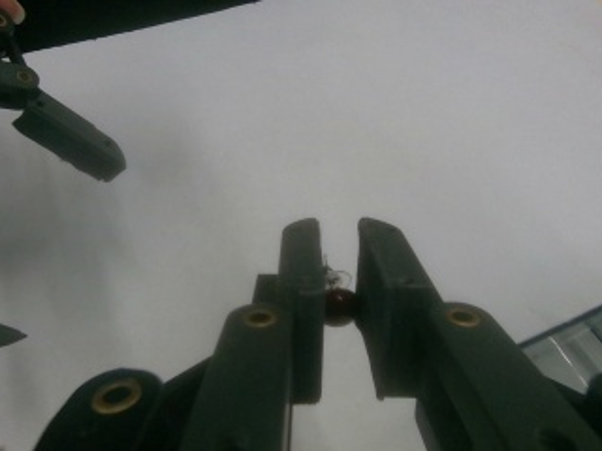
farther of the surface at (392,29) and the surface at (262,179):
the surface at (392,29)
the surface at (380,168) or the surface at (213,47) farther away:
the surface at (213,47)
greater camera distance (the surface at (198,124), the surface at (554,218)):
the surface at (198,124)
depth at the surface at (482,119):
26 centimeters
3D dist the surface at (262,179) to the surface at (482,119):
14 centimeters
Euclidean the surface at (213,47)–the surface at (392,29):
14 centimeters
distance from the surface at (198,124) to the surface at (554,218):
21 centimeters
